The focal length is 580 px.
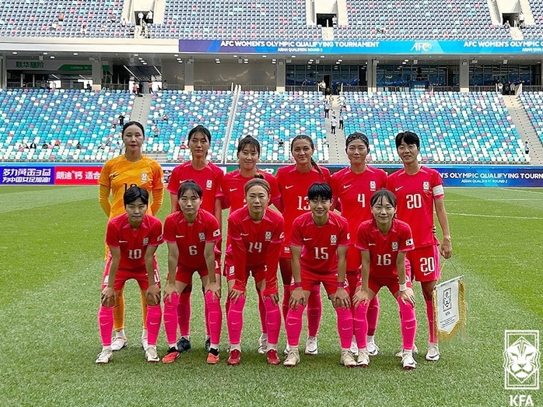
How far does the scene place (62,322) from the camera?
17.5 ft

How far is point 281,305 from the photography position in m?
5.73

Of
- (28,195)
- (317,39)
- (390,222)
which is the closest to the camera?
(390,222)

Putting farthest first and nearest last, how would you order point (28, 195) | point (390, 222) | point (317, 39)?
point (317, 39) → point (28, 195) → point (390, 222)

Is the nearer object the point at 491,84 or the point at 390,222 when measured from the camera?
the point at 390,222

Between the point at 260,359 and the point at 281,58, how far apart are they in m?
31.2

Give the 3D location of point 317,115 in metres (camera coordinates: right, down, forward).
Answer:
(2.56, -4.86, 32.21)

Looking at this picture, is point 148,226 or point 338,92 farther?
point 338,92

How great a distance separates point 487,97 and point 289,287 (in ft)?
106

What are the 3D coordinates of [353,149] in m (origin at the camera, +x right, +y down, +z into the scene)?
(0.64, -0.42, 4.52)

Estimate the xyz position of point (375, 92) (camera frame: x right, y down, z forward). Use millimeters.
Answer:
(6158, -6550, 34549)

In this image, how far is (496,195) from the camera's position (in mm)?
20916

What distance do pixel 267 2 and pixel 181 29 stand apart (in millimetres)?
6244

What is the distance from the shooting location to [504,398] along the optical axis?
357cm

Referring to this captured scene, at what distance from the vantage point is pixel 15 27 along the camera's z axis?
1317 inches

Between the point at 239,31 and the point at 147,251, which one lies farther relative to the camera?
the point at 239,31

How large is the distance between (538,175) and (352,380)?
24132 millimetres

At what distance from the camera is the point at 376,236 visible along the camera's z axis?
13.7ft

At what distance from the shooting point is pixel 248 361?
431 cm

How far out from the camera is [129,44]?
3230 centimetres

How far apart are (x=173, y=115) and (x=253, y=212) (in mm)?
28815

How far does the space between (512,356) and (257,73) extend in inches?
1288

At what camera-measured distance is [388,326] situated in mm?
5310
